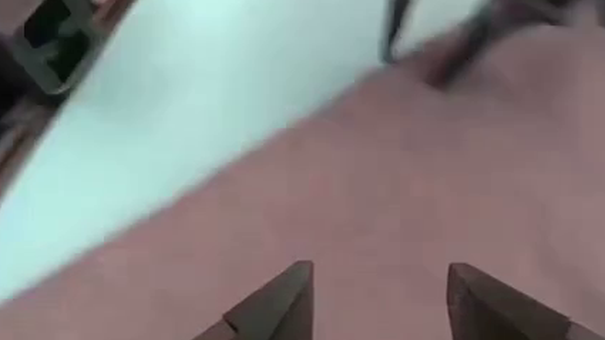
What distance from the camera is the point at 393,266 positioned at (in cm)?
23.0

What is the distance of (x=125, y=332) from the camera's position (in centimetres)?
21.4

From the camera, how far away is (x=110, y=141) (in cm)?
26.7

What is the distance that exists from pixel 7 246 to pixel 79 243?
3.4cm

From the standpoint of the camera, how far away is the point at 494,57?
0.943 feet

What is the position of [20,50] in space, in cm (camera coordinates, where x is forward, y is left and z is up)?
(23.4, 13.5, 5.7)

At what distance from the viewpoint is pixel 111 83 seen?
285 millimetres

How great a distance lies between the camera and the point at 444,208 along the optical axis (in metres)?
0.24

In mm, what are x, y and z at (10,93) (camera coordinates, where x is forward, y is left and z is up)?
(270, 162, 42)

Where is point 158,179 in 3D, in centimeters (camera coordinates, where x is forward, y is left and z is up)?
(25.6, 7.7, -0.6)

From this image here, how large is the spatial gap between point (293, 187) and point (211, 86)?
8.2cm

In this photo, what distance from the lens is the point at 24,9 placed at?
0.766ft

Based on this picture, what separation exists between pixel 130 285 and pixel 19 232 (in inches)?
2.58

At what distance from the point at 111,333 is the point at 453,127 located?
210 millimetres

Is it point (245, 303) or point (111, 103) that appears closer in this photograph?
point (245, 303)

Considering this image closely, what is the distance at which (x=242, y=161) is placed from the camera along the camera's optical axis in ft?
0.86

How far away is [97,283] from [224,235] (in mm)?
64

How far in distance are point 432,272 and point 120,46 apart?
0.745 feet

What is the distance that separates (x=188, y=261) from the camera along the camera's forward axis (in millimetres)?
233

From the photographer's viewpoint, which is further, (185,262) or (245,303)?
(185,262)
